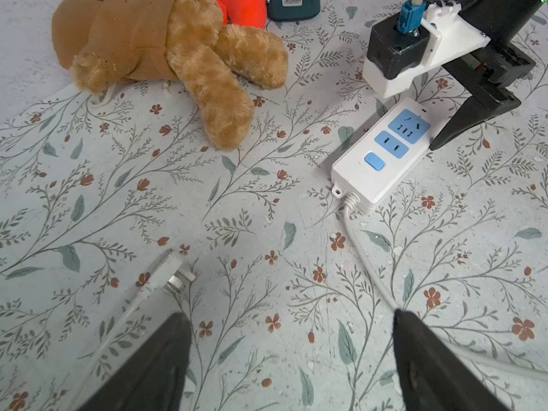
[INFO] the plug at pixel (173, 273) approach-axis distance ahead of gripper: 0.133 m
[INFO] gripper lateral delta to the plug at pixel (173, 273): Left: 0.118 m
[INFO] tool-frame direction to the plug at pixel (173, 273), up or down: Down
